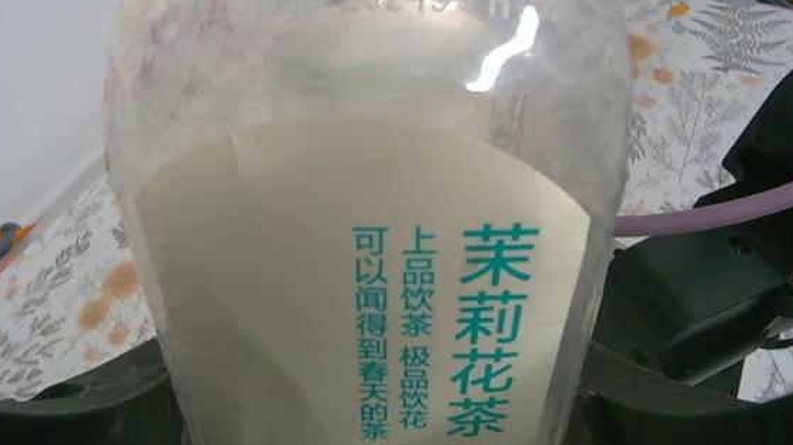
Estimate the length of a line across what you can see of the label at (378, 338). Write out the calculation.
Real size ≈ 5.3 cm
Opposite edges: (161, 338), (559, 338)
Size in the image = 559 − 161 = 398 px
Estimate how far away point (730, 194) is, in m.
0.224
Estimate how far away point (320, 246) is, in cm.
6.3
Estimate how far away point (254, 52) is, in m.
0.060
